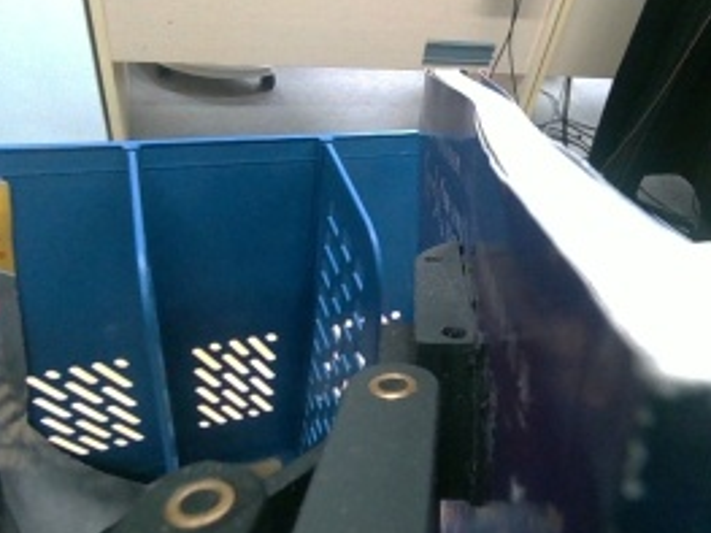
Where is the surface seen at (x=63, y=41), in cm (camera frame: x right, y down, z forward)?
(-63.1, -49.1, 135.2)

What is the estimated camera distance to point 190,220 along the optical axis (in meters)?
0.285

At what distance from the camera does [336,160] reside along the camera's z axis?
10.30 inches

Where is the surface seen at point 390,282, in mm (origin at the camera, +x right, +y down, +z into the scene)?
(22, 10, 361)

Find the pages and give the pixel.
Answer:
(609, 342)

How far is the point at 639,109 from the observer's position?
5.046 ft

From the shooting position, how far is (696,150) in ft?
5.413

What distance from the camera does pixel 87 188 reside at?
25.9cm

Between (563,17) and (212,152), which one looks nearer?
(212,152)

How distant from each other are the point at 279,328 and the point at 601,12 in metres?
1.695

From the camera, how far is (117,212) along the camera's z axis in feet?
0.890

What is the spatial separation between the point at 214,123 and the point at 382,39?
2.045 ft

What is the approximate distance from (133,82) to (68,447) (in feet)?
6.031

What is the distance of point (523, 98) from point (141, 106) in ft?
3.890

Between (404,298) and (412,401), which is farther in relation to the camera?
(404,298)

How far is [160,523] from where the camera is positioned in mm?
61

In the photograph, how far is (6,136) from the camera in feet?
4.830

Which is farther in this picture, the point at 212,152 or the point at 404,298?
the point at 404,298
